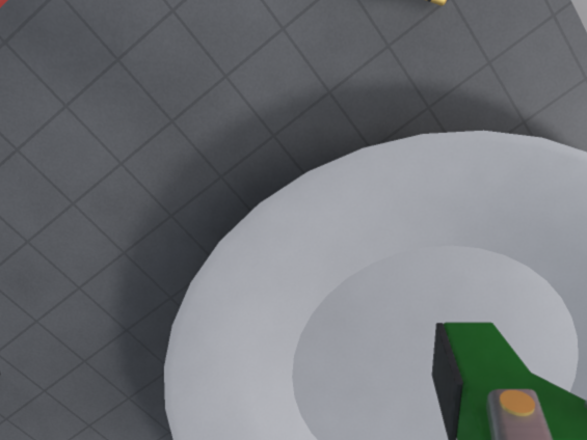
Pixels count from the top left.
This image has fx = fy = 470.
gripper lateral delta to the plate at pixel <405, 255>: 4.5 cm to the right.
the spot at pixel <3, 211> sideways distance from gripper: 9.1 cm to the left.
remaining TCP advance to the plate: 7.7 cm.
the spot at pixel <140, 21> offset from fingertips: 3.6 cm to the left, 6.1 cm up, 7.8 cm forward.
the spot at pixel <3, 211> approach depth from the fingertips: 7.7 cm.
